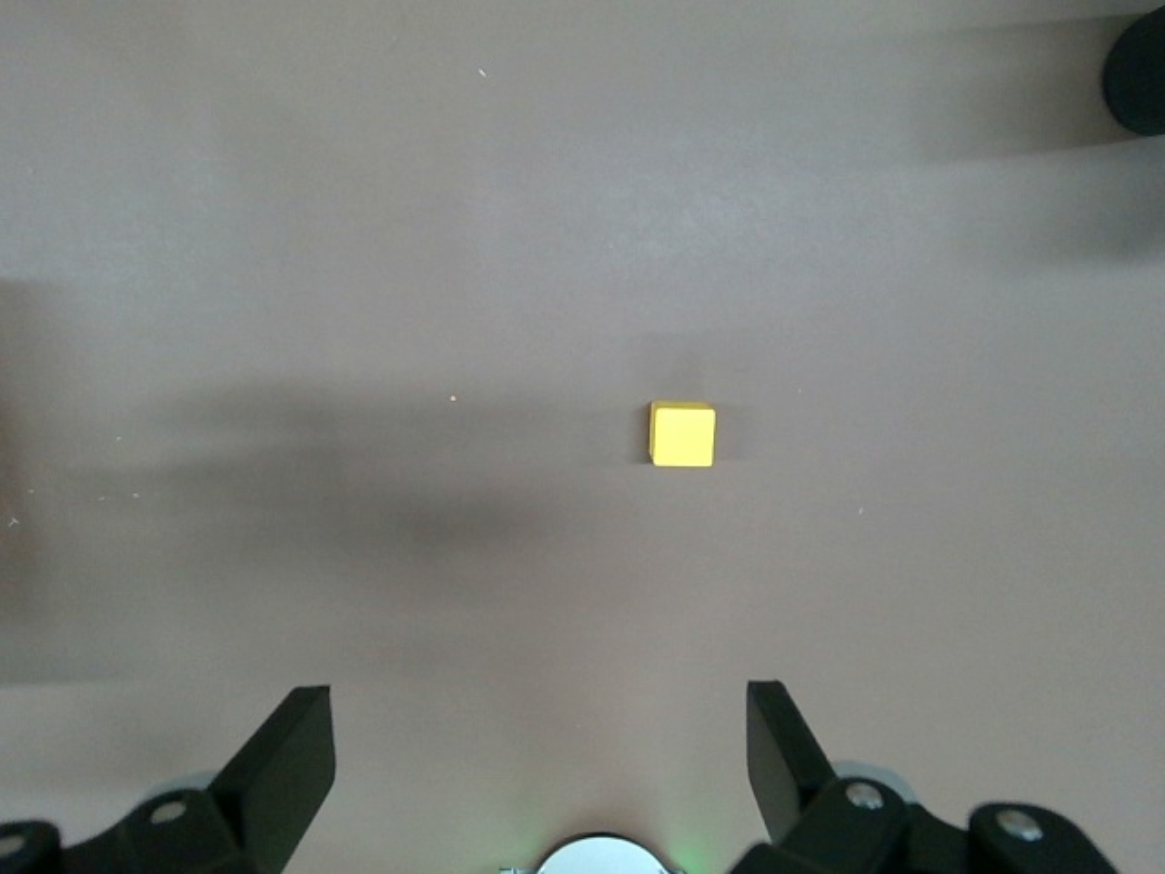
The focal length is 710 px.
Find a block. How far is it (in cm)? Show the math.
Position in the image: (683, 434)
Endpoints: (648, 434), (714, 434)
Apparent size = 714 - 648 = 66 px
Physical size ≈ 5.5 cm
Distance from the camera = focal length * physical size / apparent size = 710 * 5.5 / 66 = 59.2 cm
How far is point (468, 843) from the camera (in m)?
0.732
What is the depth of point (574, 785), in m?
0.717
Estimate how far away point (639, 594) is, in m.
0.674
